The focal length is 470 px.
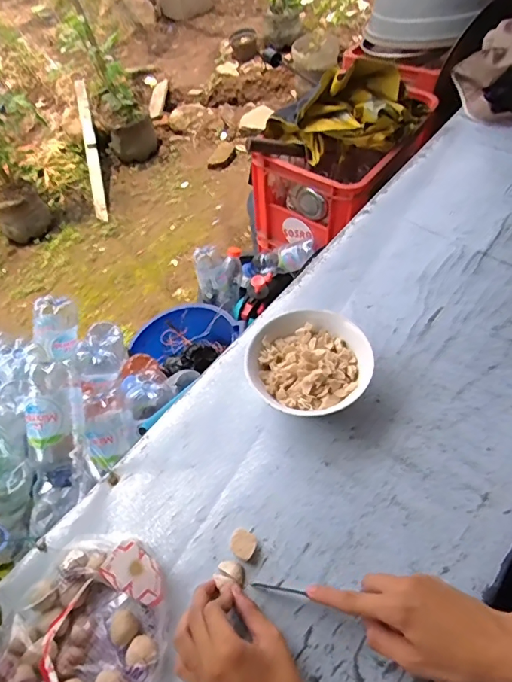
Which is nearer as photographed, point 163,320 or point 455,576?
point 455,576

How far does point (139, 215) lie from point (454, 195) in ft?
5.86

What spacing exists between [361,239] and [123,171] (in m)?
2.08

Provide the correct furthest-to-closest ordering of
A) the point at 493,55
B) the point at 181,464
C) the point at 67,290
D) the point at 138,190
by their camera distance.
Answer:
1. the point at 138,190
2. the point at 67,290
3. the point at 493,55
4. the point at 181,464

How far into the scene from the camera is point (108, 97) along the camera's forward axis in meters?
2.35

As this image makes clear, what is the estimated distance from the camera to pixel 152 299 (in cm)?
200.5

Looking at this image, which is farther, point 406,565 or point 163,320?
point 163,320

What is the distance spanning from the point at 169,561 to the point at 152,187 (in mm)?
2281

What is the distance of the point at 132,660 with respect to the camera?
0.43m

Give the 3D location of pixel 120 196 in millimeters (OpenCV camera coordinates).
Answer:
(-701, -748, 2411)

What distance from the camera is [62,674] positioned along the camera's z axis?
1.456 feet

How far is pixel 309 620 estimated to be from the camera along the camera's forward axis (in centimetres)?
46.2

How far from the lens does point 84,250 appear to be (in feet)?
7.24

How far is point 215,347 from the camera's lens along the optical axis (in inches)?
42.33

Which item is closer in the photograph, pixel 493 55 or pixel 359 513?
pixel 359 513

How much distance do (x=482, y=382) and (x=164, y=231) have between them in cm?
182.1

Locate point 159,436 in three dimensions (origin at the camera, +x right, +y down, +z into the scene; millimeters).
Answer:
(-121, 119, 585)

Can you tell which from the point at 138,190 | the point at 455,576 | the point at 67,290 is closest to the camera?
the point at 455,576

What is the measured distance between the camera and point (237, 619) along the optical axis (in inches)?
17.96

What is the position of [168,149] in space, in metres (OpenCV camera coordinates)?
(-0.480, -1.049, 2.559)

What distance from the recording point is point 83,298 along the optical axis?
201.9 cm

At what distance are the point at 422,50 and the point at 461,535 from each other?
47.30 inches

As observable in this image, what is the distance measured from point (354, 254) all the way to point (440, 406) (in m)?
0.28
